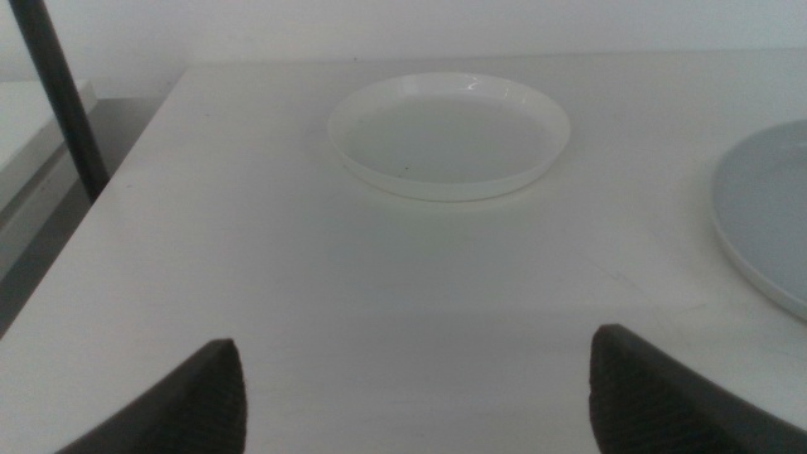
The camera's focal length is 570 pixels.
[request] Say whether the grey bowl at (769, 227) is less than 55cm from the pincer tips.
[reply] yes
